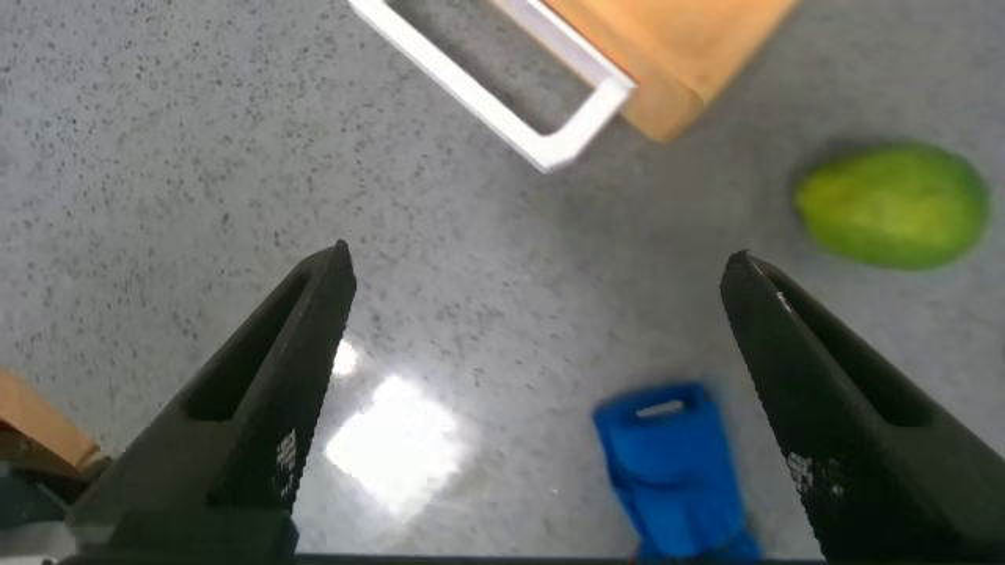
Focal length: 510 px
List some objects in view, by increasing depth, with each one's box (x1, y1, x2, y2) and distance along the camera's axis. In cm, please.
wooden box with white handle: [350, 0, 798, 173]; 21.7 cm
green mango: [796, 143, 989, 270]; 23.7 cm
blue cloth: [594, 383, 762, 560]; 25.2 cm

